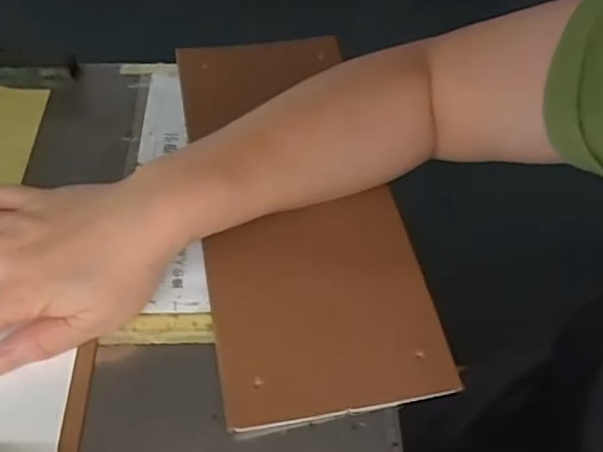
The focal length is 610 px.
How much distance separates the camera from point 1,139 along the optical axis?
1.360 ft

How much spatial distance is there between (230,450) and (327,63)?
28.5 cm

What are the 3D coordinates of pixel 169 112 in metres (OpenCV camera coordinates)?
(-0.092, -0.080, 0.430)

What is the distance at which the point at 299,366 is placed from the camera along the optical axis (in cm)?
32.5

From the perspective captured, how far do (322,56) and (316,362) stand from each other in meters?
0.24

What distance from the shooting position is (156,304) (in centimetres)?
34.5

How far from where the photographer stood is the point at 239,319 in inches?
13.42

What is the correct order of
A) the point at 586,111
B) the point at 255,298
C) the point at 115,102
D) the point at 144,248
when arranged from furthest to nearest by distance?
the point at 115,102, the point at 255,298, the point at 144,248, the point at 586,111

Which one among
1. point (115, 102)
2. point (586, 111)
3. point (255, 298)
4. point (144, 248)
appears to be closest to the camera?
point (586, 111)

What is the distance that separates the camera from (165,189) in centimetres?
31.9

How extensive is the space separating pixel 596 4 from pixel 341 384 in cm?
21.7

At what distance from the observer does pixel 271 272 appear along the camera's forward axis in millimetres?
363

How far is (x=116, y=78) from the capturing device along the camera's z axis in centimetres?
45.1

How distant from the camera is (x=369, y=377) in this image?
0.32m

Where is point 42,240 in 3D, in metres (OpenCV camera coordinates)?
(-0.134, 0.007, 0.318)

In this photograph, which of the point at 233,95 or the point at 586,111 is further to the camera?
the point at 233,95

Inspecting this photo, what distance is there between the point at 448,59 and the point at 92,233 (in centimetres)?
22.7

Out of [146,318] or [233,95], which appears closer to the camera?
[146,318]

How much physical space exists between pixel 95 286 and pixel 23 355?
5.1 centimetres

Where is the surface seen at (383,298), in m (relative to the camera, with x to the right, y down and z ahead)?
(0.048, 0.042, 0.357)

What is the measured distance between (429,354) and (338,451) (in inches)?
2.82

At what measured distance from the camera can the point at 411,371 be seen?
0.33 metres

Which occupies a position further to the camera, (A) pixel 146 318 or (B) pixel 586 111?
(A) pixel 146 318
